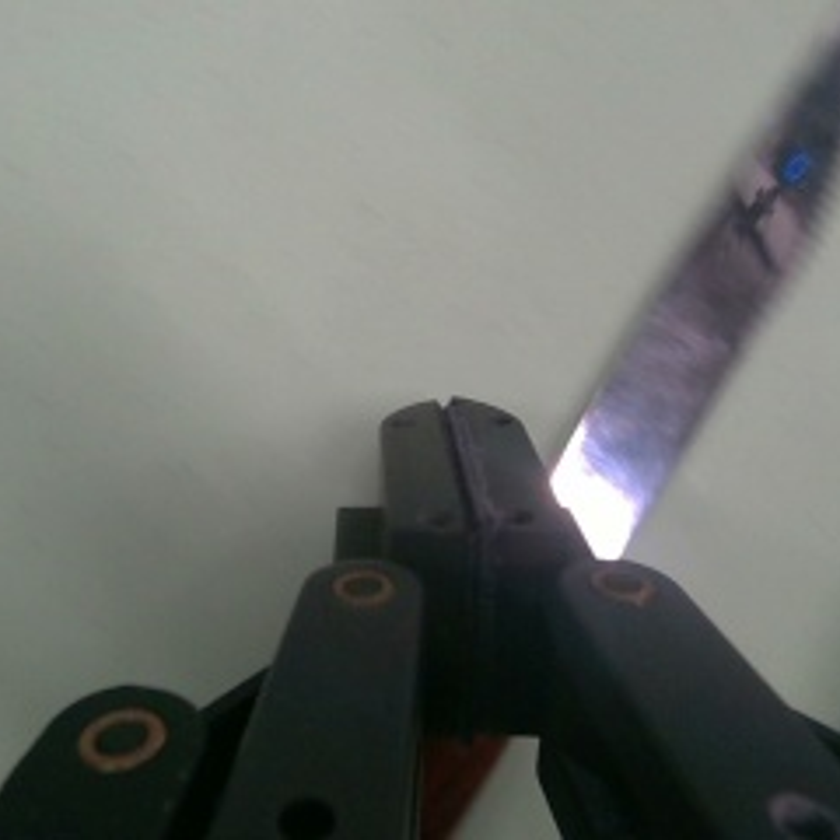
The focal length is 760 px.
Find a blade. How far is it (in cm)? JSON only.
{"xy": [649, 404], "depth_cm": 11.4}
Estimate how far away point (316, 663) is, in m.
0.061
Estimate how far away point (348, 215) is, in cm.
12.0
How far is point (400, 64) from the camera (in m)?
0.124
